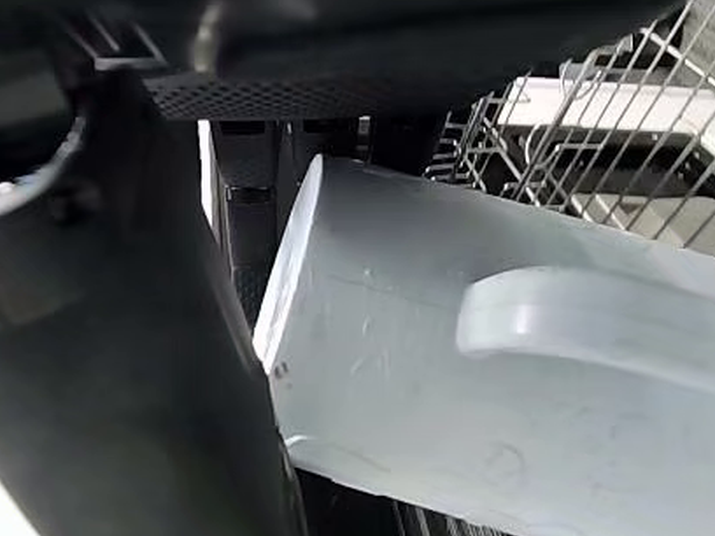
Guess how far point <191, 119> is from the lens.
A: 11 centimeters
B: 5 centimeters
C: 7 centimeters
C
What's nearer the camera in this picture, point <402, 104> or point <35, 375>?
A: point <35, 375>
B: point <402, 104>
A
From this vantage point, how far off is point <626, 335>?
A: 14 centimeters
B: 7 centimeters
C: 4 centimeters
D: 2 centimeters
B
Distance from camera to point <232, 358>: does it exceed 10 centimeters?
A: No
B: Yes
A
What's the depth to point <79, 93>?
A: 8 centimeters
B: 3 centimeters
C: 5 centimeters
C
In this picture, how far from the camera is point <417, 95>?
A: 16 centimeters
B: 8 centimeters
B
